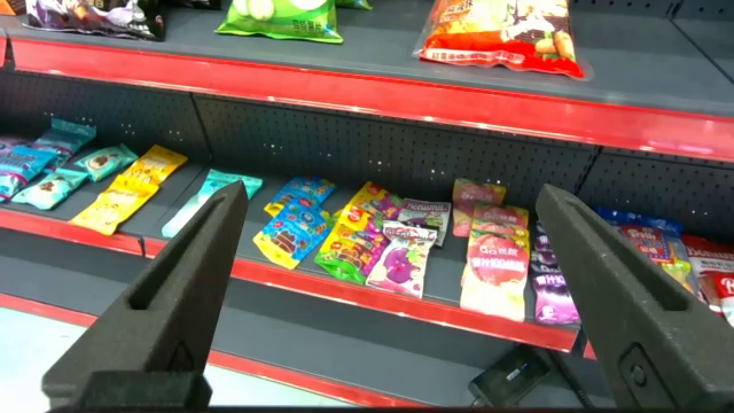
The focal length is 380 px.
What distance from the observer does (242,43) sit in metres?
0.457

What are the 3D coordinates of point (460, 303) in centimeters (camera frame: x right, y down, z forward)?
(16.4, 15.7, 65.6)

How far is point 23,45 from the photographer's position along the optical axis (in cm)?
48.0

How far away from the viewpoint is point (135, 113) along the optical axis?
90.1 centimetres

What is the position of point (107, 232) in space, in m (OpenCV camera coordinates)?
(-0.525, 0.037, 0.753)

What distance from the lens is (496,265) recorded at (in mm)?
675

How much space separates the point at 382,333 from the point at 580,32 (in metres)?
0.788

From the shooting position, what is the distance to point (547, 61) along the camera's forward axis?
0.400 meters

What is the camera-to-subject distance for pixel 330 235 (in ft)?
2.397

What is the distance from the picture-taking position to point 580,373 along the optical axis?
953mm

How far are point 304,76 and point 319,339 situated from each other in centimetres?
74.8

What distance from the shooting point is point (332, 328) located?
3.292ft

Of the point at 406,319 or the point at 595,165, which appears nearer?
the point at 595,165

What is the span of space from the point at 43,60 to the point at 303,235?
0.455 meters

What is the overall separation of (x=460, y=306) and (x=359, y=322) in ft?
1.406

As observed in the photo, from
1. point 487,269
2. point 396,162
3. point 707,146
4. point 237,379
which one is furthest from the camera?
point 237,379

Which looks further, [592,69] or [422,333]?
[422,333]

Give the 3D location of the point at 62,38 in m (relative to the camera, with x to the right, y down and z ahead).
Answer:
(-0.384, -0.221, 0.468)

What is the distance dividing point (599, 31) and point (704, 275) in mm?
496

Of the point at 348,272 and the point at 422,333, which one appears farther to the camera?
the point at 422,333

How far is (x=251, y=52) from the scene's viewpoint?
43.5cm

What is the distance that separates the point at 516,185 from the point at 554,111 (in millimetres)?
445

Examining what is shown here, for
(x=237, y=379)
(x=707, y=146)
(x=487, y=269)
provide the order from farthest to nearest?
(x=237, y=379)
(x=487, y=269)
(x=707, y=146)
